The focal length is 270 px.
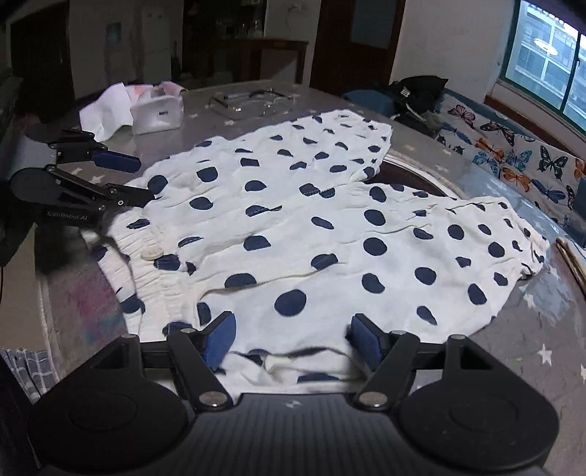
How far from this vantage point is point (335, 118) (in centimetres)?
43.5

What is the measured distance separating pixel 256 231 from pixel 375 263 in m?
0.093

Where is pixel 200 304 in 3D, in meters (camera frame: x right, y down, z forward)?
(-0.055, 0.031, 0.156)

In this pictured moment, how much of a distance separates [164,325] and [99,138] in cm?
39.3

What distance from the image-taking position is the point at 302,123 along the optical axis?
0.396 meters

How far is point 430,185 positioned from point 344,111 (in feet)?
0.777

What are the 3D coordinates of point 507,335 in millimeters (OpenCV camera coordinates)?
(183, 70, 170)

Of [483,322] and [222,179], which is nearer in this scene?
[483,322]

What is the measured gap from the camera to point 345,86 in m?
2.285

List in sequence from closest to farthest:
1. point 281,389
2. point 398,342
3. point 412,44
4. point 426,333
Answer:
point 398,342 < point 281,389 < point 426,333 < point 412,44

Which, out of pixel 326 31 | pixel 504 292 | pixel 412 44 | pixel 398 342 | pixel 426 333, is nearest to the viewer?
pixel 398 342

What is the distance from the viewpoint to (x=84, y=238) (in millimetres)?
192

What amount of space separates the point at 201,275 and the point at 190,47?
5192mm

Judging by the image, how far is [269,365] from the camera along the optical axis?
0.460ft

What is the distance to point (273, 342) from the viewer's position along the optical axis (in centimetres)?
14.4

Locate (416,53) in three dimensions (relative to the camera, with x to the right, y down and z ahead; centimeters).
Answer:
(96.3, -155.0, 151.6)

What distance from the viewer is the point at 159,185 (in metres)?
0.228

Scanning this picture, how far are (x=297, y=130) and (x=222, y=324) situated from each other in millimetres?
337

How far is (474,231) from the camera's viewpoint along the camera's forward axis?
0.250 metres

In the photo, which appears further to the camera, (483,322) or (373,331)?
(483,322)

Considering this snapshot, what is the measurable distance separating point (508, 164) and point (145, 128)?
184.0 centimetres

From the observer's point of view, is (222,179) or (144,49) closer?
(222,179)

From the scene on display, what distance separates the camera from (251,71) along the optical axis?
9.142 feet
